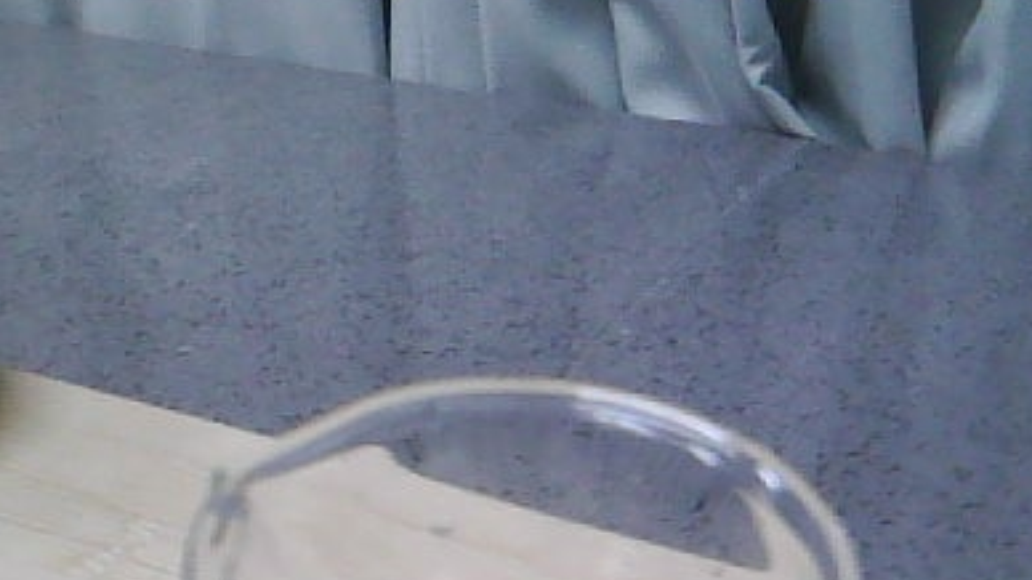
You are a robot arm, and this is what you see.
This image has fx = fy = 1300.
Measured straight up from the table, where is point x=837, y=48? 0.041 m
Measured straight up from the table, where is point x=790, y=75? 0.026 m
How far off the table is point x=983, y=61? 0.045 m
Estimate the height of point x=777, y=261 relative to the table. 0.000 m
